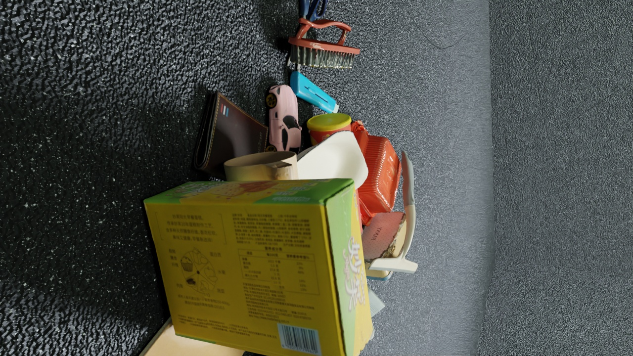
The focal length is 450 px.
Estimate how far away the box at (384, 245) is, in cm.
95.6
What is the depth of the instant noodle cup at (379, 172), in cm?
90.0
